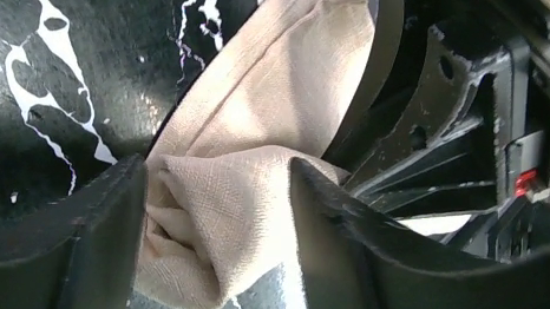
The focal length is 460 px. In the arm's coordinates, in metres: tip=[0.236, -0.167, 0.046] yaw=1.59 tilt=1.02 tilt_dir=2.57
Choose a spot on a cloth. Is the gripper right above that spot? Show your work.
Cloth: at (267, 104)
Going straight down, the gripper lands at: (173, 155)
Error right in the picture ≈ 0.063 m
Error up in the picture ≈ 0.016 m
Picture right, in the arm's axes = (cos(yaw), sin(yaw)) = (cos(1.59), sin(1.59)) = (-0.019, 1.000)
Picture up, in the arm's axes = (-sin(yaw), cos(yaw)) = (-1.000, -0.019)
Move = error right × picture right + error up × picture up = 0.063 × (-0.019, 1.000) + 0.016 × (-1.000, -0.019) = (-0.017, 0.063) m
New position = tip + move = (0.236, -0.167) + (-0.017, 0.063) = (0.219, -0.104) m
Length of the move = √((-0.017)² + 0.063²) = 0.065 m
Lined up (within 0.02 m)? 0.065 ≥ 0.02, so no
